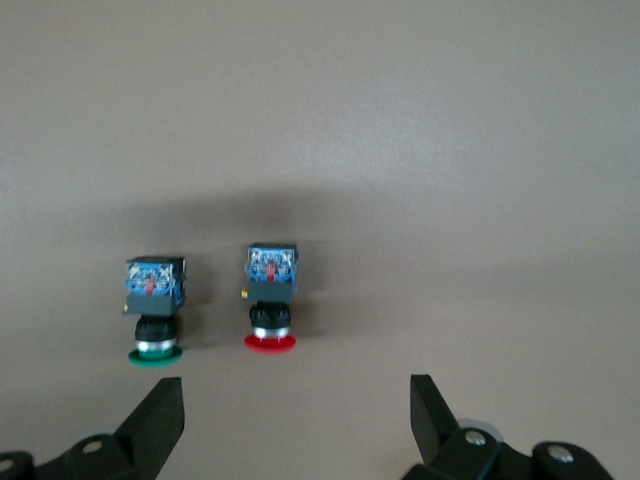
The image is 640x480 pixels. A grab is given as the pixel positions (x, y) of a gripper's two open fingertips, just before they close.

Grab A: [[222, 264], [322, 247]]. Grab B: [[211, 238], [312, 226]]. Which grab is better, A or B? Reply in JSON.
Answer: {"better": "A", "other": "slips"}

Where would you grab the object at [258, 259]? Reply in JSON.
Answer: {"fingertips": [[235, 268], [310, 268]]}

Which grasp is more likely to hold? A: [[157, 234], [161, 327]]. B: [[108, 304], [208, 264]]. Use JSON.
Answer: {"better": "B", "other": "blocked"}

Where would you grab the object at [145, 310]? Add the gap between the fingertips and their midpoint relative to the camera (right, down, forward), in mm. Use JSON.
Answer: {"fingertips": [[122, 280], [197, 284]], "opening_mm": 58, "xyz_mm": [-125, 32, 297]}

